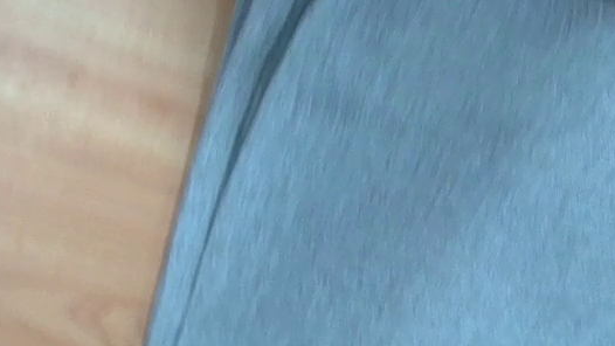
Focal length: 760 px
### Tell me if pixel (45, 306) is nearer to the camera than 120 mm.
nope

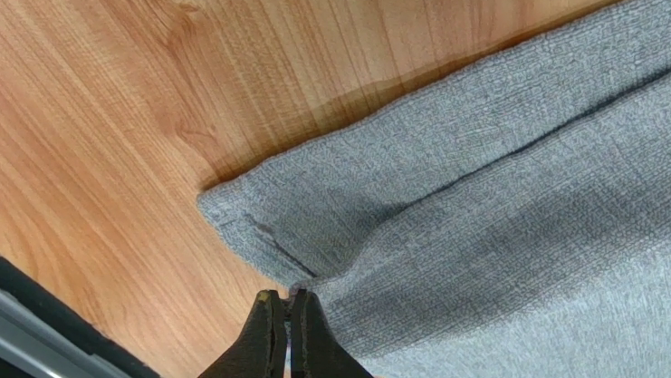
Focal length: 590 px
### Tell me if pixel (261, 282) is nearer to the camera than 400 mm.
yep

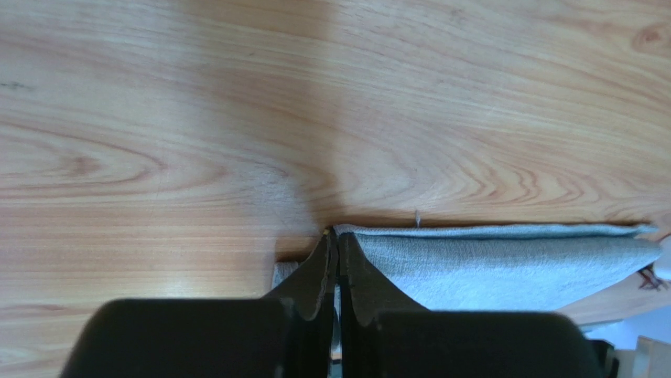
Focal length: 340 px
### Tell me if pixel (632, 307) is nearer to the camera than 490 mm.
nope

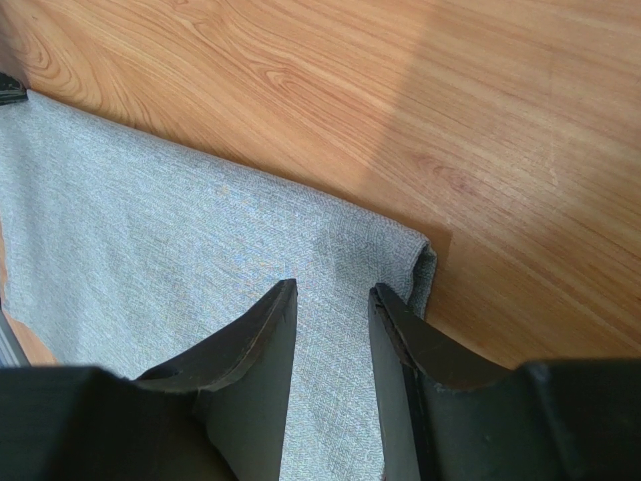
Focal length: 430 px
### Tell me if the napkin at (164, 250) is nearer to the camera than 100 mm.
nope

